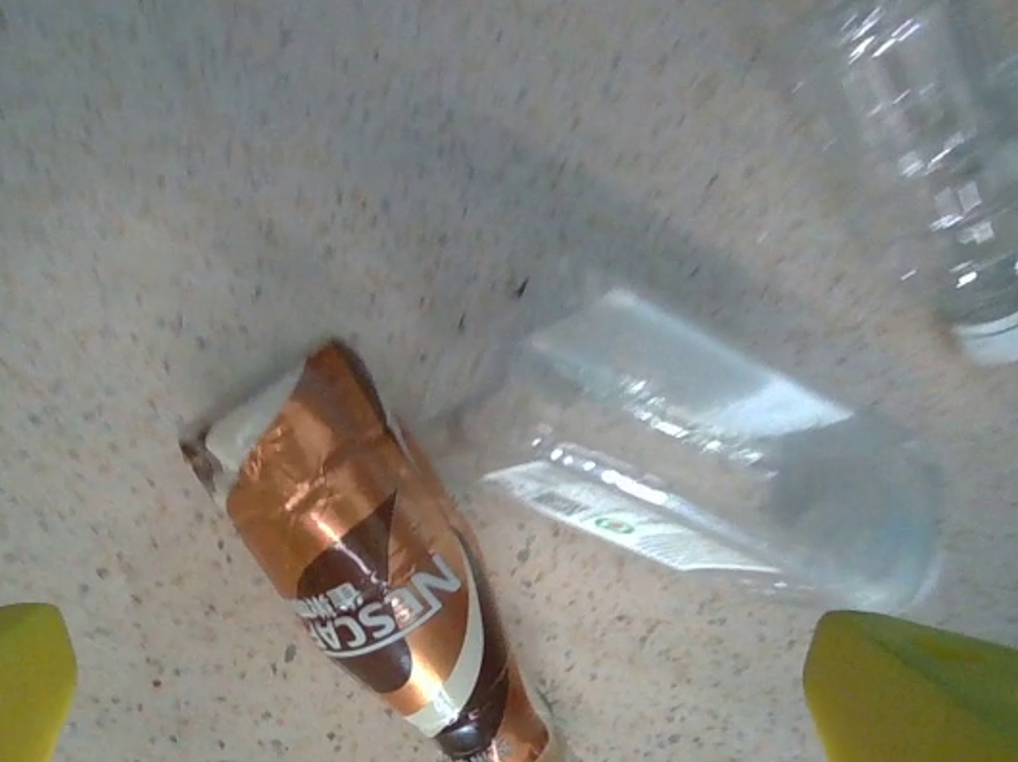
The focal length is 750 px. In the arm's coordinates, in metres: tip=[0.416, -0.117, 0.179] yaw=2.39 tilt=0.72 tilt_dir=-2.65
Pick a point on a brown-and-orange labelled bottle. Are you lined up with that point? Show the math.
Brown-and-orange labelled bottle: pixel (339, 507)
Where the gripper would land if lowered straight down: (327, 582)
Error right in the image ≈ 0.001 m
Error up in the image ≈ 0.019 m
Image right, in the arm's axes = (cos(yaw), sin(yaw)) = (cos(2.39), sin(2.39)) = (-0.731, 0.683)
Image up, in the arm's axes = (-sin(yaw), cos(yaw)) = (-0.683, -0.731)
Move = error right × image right + error up × image up = 0.001 × (-0.731, 0.683) + 0.019 × (-0.683, -0.731) = (-0.014, -0.013) m
Target = tip + move = (0.416, -0.117) + (-0.014, -0.013) = (0.402, -0.130) m
Length of the move = √((-0.014)² + (-0.013)²) = 0.019 m
Lined up (within 0.02 m)? 0.019 < 0.02, so yes
